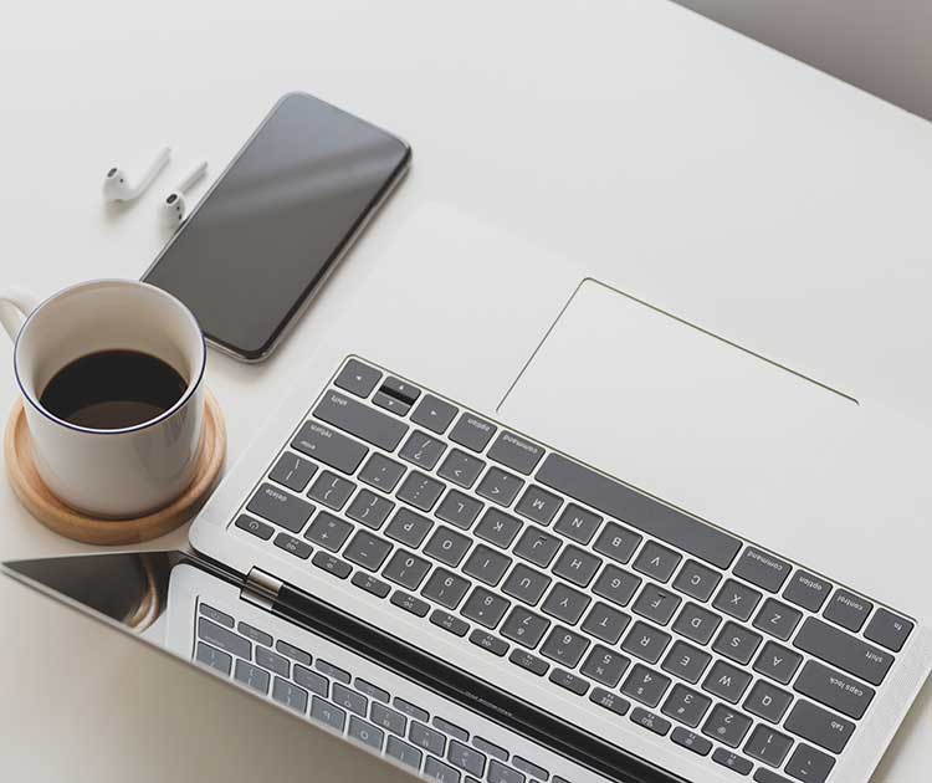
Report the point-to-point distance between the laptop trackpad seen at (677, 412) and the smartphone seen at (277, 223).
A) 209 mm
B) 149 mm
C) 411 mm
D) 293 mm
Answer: A
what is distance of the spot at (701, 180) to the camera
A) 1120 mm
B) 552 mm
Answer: A
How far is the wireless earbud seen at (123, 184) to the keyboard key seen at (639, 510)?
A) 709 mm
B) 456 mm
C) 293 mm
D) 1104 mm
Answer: C
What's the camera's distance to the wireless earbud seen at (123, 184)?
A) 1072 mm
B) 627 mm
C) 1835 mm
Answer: A
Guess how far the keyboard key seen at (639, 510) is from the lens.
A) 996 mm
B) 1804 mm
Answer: A
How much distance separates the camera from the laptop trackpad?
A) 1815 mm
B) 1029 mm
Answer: B
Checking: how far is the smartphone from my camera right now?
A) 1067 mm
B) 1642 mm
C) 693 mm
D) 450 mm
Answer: A
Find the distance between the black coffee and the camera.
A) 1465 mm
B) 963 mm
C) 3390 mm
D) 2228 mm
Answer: B
